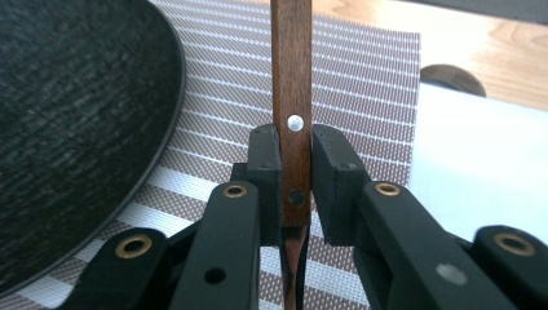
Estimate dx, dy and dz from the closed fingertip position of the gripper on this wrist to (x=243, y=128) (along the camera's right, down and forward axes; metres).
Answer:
(-0.026, -0.022, 0.051)

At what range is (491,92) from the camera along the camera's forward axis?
184 mm

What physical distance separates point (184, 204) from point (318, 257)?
72mm

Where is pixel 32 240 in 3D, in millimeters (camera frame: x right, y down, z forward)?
(-108, 39, 125)

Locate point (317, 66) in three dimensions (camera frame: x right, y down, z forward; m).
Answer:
(0.028, -0.057, 0.182)

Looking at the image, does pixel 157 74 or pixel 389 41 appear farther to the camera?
pixel 389 41

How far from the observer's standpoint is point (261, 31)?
20.0 cm

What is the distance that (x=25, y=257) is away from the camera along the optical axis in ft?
0.39

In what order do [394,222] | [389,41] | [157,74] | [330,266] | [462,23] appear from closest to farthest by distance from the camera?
[394,222] < [330,266] < [157,74] < [389,41] < [462,23]

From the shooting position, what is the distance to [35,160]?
15.2 centimetres

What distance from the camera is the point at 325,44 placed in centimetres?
19.2

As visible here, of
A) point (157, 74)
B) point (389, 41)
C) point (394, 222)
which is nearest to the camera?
point (394, 222)

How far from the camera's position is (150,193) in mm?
149

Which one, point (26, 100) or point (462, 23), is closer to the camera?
point (26, 100)

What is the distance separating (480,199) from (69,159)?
0.702 feet

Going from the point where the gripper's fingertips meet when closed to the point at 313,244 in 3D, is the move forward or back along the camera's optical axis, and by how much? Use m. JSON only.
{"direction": "forward", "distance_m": 0.021}

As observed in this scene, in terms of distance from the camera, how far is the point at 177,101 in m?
0.14

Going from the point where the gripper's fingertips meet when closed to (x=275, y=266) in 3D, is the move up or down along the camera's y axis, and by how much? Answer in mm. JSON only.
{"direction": "down", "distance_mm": 45}

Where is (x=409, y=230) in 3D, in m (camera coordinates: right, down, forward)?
(0.028, 0.016, 0.059)

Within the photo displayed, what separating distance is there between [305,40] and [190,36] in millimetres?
136

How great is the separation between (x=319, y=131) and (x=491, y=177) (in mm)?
108

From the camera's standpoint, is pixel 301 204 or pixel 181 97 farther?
pixel 181 97

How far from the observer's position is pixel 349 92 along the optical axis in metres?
0.17

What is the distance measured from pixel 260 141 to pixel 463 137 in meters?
0.13

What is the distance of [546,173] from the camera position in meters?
0.14

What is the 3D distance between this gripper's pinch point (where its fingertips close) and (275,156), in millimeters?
33

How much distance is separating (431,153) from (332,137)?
0.285ft
